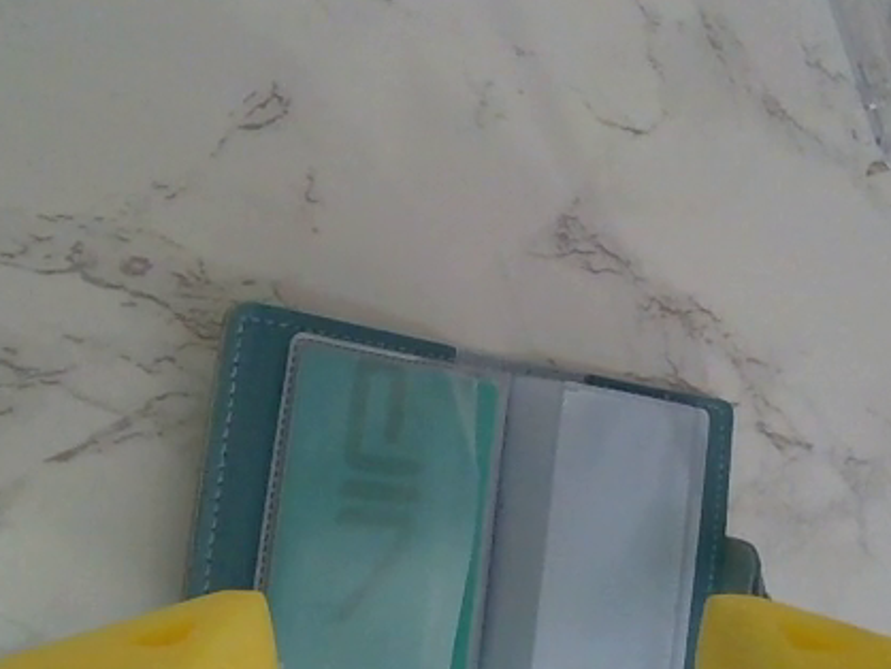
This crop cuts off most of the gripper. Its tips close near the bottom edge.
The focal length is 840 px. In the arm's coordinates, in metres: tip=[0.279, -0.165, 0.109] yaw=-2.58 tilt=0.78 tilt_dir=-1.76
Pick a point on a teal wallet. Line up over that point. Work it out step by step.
Teal wallet: pixel (484, 546)
Where the gripper would land: (258, 535)
Gap right in the image ≈ 0.057 m
Gap up in the image ≈ -0.009 m
Image right, in the arm's axes = (cos(yaw), sin(yaw)) = (cos(-2.58), sin(-2.58)) = (-0.846, -0.533)
Image up, in the arm's axes = (-sin(yaw), cos(yaw)) = (0.533, -0.846)
Move = gap right × image right + gap up × image up = 0.057 × (-0.846, -0.533) + (-0.009) × (0.533, -0.846) = (-0.053, -0.023) m
New position = tip + move = (0.279, -0.165) + (-0.053, -0.023) = (0.226, -0.188) m
Distance to move = √((-0.053)² + (-0.023)²) = 0.058 m
Lined up before the move (within 0.02 m)? 0.058 ≥ 0.02, so no
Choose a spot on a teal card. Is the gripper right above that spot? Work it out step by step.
Teal card: pixel (384, 461)
Where the gripper would land: (258, 535)
Gap right in the image ≈ 0.028 m
Gap up in the image ≈ 0.013 m
Image right, in the arm's axes = (cos(yaw), sin(yaw)) = (cos(-2.58), sin(-2.58)) = (-0.846, -0.533)
Image up, in the arm's axes = (-sin(yaw), cos(yaw)) = (0.533, -0.846)
Move = gap right × image right + gap up × image up = 0.028 × (-0.846, -0.533) + 0.013 × (0.533, -0.846) = (-0.017, -0.026) m
New position = tip + move = (0.279, -0.165) + (-0.017, -0.026) = (0.262, -0.191) m
Distance to move = √((-0.017)² + (-0.026)²) = 0.031 m
Lined up (within 0.02 m)? 0.031 ≥ 0.02, so no
